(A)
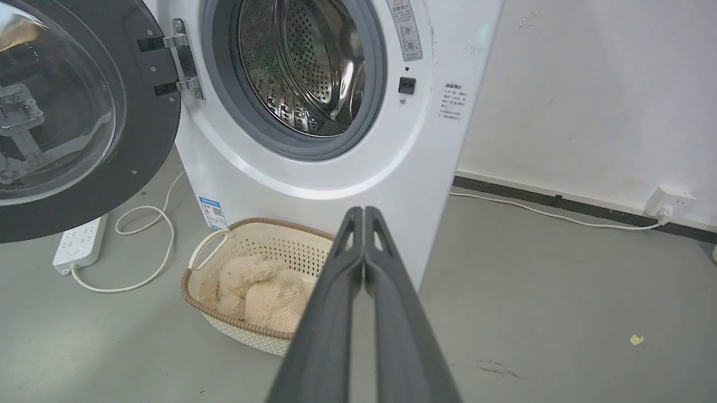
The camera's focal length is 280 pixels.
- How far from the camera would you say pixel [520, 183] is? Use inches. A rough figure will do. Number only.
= 37
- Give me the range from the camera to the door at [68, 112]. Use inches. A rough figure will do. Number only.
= 15
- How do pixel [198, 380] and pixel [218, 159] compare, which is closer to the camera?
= pixel [198, 380]
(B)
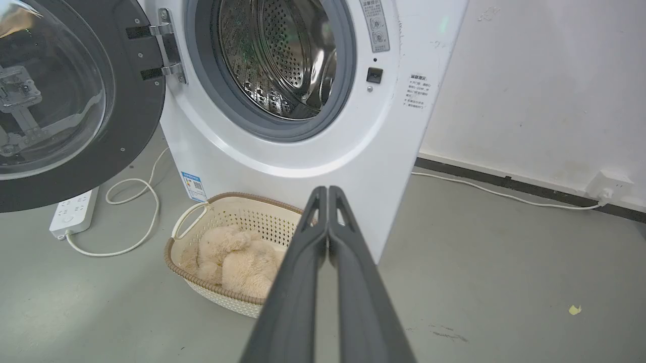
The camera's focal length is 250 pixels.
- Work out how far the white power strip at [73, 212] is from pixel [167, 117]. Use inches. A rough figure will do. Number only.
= 19
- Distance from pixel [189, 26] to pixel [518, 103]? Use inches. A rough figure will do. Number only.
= 36
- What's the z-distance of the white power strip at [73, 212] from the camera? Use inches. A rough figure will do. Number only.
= 29
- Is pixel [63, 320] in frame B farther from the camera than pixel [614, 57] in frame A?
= No
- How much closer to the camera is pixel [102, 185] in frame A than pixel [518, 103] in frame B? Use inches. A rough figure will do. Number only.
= 11
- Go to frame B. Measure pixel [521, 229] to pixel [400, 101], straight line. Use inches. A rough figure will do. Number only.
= 29
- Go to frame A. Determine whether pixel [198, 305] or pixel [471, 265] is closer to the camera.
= pixel [198, 305]
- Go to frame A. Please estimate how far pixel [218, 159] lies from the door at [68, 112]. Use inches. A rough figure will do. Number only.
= 10
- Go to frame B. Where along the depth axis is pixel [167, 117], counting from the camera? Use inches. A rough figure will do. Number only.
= 24
